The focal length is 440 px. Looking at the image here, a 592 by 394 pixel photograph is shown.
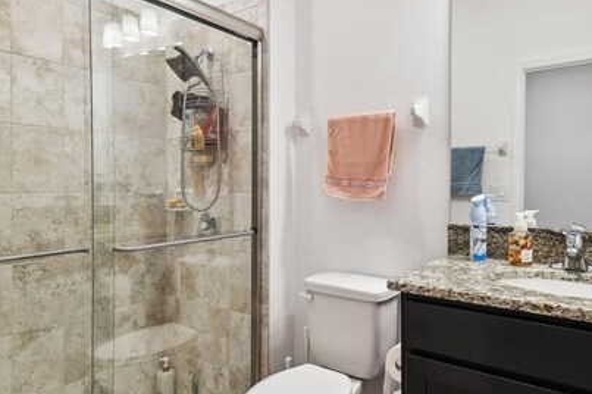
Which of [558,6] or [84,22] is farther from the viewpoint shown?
[84,22]

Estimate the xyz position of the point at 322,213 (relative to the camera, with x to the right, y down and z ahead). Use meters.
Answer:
(0.13, 0.08, 2.10)

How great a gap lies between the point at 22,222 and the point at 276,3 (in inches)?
57.5

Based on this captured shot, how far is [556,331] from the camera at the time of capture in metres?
1.01

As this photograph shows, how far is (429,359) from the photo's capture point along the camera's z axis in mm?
1220

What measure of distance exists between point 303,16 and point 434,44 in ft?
2.32

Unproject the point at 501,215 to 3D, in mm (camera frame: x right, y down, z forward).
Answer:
(772, 67, 1595)

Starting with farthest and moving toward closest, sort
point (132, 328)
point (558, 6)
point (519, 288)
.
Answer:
point (132, 328)
point (558, 6)
point (519, 288)

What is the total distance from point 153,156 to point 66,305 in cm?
80

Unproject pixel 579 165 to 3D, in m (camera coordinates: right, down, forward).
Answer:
(0.98, -0.11, 1.45)

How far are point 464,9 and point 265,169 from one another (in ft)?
3.60

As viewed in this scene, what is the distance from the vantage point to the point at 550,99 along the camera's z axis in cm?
149

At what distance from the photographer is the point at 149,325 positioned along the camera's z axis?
188 cm

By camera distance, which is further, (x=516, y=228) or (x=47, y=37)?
(x=47, y=37)

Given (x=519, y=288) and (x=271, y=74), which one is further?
(x=271, y=74)

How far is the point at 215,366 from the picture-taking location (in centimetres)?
208

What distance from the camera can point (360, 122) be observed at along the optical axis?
73.8 inches

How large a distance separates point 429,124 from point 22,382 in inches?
78.0

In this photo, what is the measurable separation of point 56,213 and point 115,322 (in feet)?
1.94

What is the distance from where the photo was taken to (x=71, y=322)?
2025mm

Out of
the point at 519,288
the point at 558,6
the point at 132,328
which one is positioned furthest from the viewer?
the point at 132,328

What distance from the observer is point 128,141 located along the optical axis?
1697 millimetres

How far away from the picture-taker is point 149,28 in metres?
1.73
